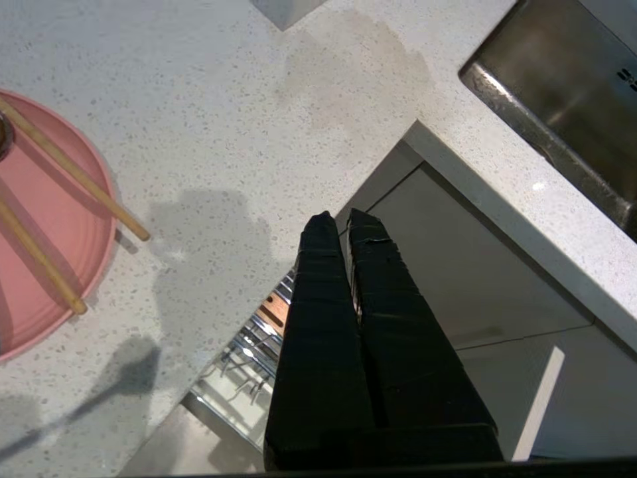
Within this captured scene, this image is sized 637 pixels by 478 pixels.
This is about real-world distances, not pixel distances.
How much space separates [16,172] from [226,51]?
0.657 ft

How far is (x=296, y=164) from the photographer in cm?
37.9

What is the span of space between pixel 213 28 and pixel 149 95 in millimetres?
94

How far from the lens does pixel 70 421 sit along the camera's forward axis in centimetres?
26.7

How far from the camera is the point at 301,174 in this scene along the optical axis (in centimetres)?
37.8

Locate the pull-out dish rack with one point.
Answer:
[248,338]

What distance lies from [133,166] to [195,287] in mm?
106

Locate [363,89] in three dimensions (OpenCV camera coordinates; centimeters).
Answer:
(4.3, -15.0, 43.5)

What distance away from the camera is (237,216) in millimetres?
346

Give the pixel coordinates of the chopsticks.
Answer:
(40,139)

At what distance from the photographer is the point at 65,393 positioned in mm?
271

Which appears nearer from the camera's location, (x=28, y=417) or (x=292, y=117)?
(x=28, y=417)

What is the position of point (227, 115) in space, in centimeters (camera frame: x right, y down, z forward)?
(-8.0, -10.7, 37.0)

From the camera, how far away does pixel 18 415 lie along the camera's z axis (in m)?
0.258

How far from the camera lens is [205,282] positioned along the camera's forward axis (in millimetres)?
322

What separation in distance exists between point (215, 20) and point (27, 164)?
0.686 ft

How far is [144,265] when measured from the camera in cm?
31.1

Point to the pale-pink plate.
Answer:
(60, 220)

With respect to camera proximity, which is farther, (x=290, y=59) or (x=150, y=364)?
(x=290, y=59)
